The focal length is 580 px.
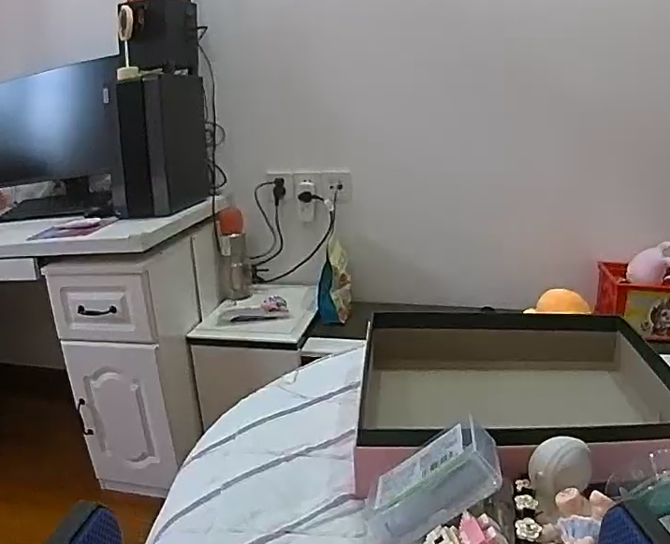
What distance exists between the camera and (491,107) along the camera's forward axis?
4.977ft

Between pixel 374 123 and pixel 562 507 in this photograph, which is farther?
pixel 374 123

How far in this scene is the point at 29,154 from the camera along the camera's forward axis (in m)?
1.641

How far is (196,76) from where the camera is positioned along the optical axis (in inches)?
60.55

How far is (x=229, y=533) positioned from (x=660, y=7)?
5.516ft

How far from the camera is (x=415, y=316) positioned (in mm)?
600

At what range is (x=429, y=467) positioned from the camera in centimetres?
34.3

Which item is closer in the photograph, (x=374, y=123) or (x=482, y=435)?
(x=482, y=435)

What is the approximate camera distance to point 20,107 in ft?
5.279

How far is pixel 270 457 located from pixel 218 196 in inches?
51.18

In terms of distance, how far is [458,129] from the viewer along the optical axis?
5.086 feet

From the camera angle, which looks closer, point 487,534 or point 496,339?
point 487,534

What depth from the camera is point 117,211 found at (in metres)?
1.446

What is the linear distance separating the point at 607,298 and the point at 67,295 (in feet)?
4.577

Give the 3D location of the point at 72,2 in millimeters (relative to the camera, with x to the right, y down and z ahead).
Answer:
(-880, -932, 1654)

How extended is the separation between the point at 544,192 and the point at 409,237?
1.349 ft

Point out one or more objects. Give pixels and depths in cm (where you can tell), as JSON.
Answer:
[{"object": "monitor", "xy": [51, 135], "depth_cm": 160.8}, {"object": "clear plastic case", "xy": [437, 477]}]

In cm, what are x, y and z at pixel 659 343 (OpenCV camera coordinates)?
(86.8, 17.3, 136.4)
